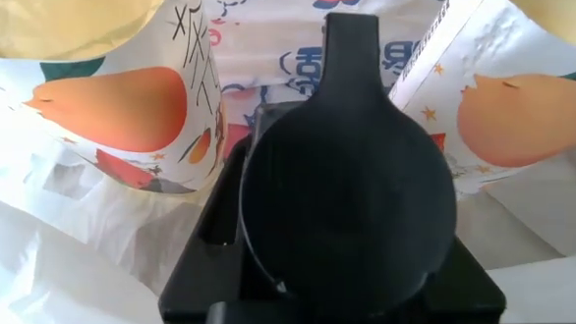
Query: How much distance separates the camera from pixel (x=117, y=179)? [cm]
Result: 14.9 centimetres.
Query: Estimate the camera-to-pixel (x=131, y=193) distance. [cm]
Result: 17.6 centimetres.
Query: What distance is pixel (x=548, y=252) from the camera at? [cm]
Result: 17.5 centimetres.
